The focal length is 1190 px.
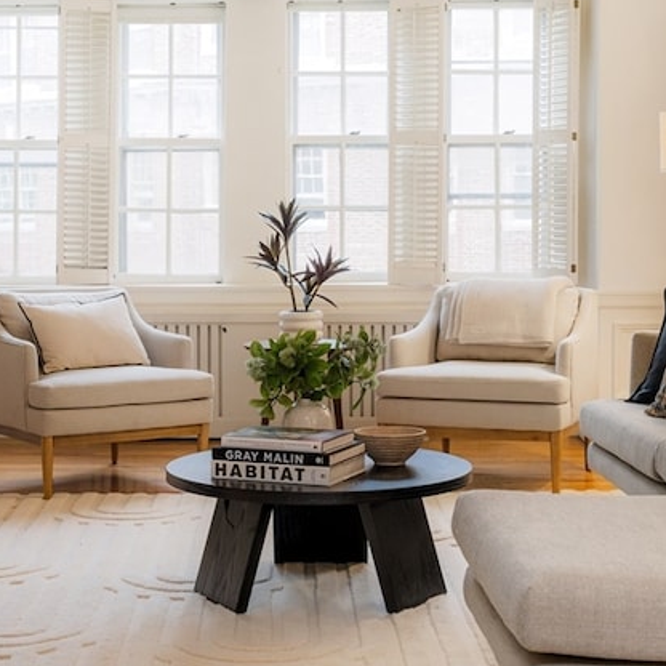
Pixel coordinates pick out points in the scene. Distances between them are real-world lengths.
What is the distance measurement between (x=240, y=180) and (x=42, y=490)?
78.9 inches

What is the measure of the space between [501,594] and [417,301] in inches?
152

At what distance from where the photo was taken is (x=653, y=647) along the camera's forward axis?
2149 millimetres

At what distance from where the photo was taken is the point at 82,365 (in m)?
5.09

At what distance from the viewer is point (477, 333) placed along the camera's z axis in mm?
5441

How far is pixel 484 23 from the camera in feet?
20.0

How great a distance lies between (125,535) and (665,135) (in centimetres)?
268

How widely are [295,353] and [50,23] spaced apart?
3240mm

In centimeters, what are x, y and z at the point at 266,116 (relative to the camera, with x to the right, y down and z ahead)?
(-34, -112, 609)

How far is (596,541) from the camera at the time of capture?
2370 millimetres

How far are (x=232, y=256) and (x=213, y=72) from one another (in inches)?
38.3

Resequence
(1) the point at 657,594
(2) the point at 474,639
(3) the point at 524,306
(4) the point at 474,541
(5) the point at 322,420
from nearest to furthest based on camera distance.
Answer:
(1) the point at 657,594
(4) the point at 474,541
(2) the point at 474,639
(5) the point at 322,420
(3) the point at 524,306

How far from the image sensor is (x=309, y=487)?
131 inches

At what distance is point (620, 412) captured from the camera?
13.8 feet

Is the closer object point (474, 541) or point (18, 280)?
point (474, 541)

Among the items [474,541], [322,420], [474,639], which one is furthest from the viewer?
[322,420]

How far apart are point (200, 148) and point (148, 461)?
5.53 ft

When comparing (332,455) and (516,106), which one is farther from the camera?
(516,106)

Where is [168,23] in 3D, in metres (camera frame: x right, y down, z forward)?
(-0.86, -1.62, 6.12)

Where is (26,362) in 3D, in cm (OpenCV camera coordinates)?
(-124, 12, 479)

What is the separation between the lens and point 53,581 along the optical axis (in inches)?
142

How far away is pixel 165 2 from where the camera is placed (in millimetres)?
6088

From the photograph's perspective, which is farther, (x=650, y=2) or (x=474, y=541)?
(x=650, y=2)
